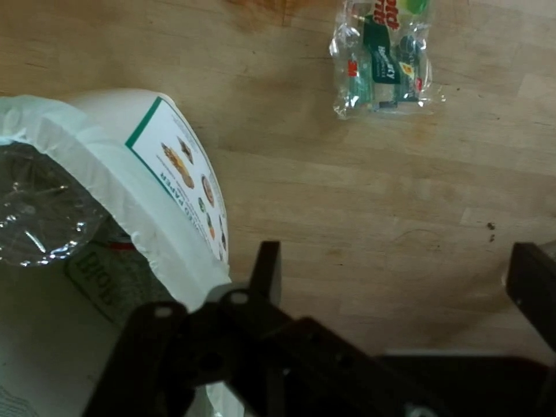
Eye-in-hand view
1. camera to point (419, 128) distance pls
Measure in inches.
15.6 inches
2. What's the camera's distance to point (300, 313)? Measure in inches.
20.0 inches
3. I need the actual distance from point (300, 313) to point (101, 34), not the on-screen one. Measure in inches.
13.8 inches
